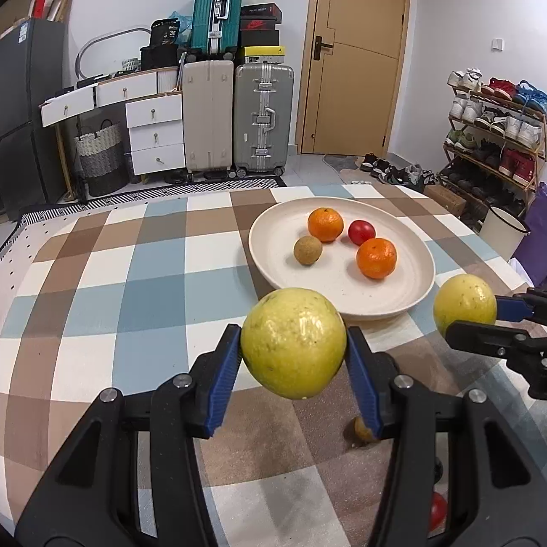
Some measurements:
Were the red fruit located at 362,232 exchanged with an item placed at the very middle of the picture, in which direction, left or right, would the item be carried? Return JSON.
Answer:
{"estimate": "right"}
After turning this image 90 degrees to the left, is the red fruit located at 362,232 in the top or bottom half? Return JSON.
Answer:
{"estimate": "top"}
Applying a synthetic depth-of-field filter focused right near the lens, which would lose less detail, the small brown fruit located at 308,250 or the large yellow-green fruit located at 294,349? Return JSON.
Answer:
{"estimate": "the large yellow-green fruit"}
